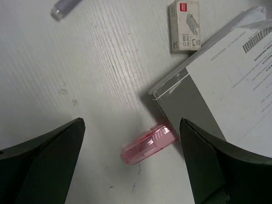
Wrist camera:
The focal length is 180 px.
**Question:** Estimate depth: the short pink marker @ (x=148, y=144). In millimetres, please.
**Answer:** Roughly 196 mm

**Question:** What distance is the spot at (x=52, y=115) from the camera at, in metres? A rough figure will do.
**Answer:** Roughly 0.18 m

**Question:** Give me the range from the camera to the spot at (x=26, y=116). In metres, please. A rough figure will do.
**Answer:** Roughly 0.17 m

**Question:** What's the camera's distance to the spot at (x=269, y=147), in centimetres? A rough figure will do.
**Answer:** Roughly 23 cm

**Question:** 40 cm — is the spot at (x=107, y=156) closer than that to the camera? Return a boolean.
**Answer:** True

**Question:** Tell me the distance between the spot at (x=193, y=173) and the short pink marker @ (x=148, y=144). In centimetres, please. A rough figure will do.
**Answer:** Roughly 8 cm

